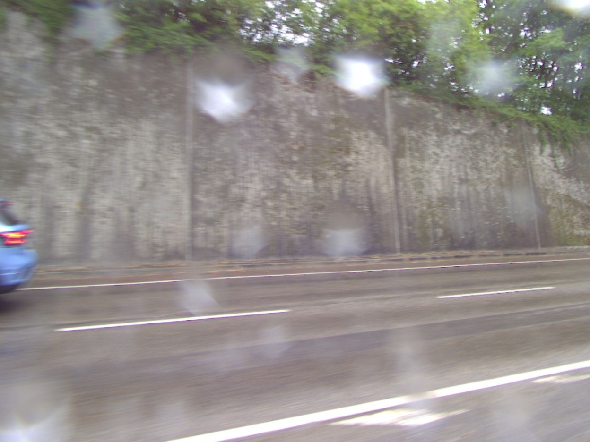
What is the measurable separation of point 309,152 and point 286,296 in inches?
148

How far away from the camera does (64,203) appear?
9723 mm

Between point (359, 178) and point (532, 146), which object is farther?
point (532, 146)

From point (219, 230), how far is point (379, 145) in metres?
5.50

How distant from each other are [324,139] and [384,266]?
150 inches

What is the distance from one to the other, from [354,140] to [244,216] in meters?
4.12

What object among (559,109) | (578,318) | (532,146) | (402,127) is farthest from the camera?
(559,109)

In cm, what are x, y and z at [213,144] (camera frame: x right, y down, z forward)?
(-201, -181, 1143)

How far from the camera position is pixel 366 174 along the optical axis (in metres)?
13.4

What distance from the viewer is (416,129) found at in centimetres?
1442

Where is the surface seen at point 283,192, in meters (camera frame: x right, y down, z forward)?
(-0.29, -0.72, 12.08)

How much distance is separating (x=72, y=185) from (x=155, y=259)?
7.58 feet

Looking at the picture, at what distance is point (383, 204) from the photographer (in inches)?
529

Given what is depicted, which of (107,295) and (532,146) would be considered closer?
(107,295)

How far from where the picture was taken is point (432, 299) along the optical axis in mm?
7715

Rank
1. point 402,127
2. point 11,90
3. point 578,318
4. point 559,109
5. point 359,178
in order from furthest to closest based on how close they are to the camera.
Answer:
1. point 559,109
2. point 402,127
3. point 359,178
4. point 11,90
5. point 578,318

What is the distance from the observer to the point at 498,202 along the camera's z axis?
1557 cm

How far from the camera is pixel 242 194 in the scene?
1151 centimetres

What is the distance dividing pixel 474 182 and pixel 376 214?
4111mm

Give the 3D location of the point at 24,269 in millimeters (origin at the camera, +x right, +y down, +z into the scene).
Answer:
(-3694, 634, 6357)

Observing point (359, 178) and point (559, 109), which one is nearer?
point (359, 178)

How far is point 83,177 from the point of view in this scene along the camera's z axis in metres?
9.97

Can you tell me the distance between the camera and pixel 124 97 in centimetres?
1063
